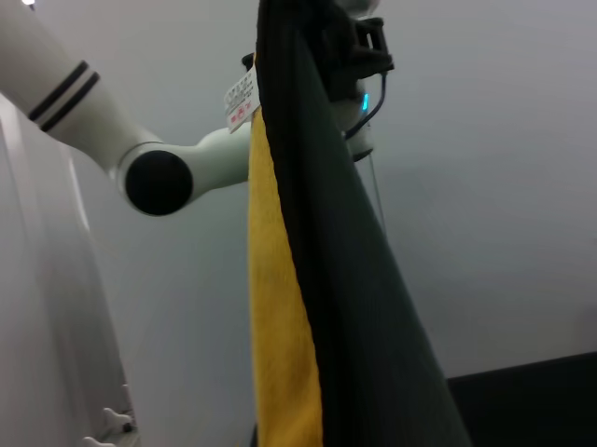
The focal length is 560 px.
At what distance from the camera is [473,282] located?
791 mm

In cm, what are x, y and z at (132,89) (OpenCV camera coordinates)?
(-23.4, -18.4, 77.4)

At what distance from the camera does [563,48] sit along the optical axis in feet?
2.528

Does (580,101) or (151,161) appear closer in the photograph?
(151,161)

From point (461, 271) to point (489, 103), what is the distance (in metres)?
0.234

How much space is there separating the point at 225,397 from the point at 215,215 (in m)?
0.263

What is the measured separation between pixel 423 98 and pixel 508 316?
324 mm

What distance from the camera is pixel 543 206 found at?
2.559ft

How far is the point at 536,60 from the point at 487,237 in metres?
0.250

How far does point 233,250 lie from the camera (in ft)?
2.644

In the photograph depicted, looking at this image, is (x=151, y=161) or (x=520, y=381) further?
(x=520, y=381)

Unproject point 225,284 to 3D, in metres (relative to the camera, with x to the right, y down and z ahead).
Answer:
(-0.114, 0.086, 0.810)

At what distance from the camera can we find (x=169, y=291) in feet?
2.663

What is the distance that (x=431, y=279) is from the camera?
79.6 centimetres

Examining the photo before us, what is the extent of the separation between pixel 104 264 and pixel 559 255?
63.7 centimetres

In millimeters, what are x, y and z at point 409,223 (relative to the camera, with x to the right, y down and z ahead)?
(147, -3, 794)

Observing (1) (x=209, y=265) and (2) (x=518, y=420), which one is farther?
(1) (x=209, y=265)

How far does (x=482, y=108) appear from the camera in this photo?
779 millimetres

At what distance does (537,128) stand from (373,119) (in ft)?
0.729

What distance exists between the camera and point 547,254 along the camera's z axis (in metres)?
0.781

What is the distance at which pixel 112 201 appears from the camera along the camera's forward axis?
810 millimetres
